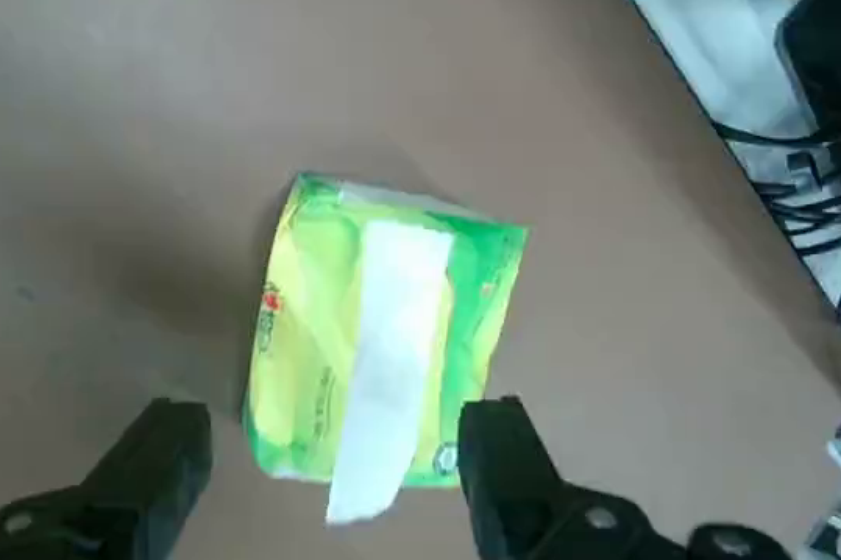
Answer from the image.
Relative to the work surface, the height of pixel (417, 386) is 6.5 cm.
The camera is 28.8 cm above the work surface.
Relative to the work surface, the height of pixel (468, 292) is 5.8 cm.
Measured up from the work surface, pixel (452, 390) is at 5.2 cm.
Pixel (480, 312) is 5.3 cm above the work surface.
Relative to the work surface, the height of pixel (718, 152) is 0.0 cm.
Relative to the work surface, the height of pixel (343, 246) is 5.2 cm.
